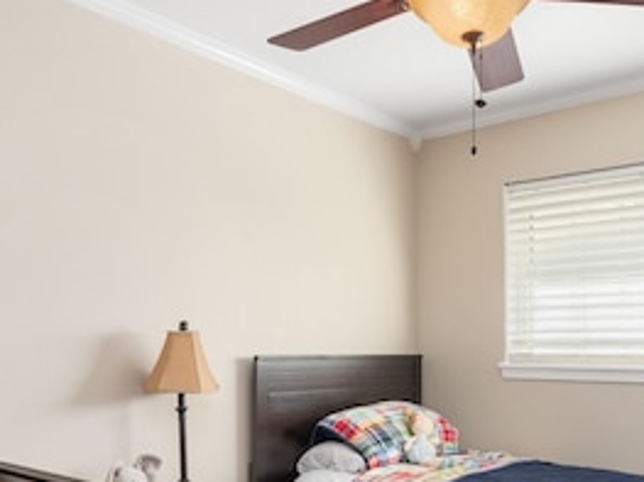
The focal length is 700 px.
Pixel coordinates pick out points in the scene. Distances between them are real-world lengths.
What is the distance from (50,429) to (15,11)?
136 centimetres

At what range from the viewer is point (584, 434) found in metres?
3.09

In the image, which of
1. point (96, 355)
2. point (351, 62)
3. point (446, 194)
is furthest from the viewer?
point (446, 194)

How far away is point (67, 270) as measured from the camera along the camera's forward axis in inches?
101

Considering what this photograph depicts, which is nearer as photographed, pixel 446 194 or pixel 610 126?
pixel 610 126

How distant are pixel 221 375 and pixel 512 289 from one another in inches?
61.0

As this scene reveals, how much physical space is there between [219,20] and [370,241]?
52.9 inches

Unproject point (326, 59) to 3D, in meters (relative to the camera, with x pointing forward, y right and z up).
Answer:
(3.18, 0.05, 0.76)

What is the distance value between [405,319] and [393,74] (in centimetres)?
133

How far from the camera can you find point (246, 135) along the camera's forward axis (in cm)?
321

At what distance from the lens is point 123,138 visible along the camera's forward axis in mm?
2794

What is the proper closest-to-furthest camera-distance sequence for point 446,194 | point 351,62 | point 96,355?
point 96,355 → point 351,62 → point 446,194

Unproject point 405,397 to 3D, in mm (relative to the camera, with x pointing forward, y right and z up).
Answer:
(3684, 456, -848)

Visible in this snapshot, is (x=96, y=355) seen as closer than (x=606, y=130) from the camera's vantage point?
Yes

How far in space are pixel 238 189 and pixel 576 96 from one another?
1.66m

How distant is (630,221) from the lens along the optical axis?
3.14 metres

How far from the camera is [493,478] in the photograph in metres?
2.60

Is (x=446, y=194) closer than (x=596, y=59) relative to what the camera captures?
No

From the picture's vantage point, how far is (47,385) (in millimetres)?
2464

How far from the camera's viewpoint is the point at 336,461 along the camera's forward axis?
9.67 feet

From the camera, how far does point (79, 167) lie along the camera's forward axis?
266 centimetres

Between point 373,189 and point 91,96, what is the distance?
1528 millimetres

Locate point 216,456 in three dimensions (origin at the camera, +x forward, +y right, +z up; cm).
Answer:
(293, -42, -90)
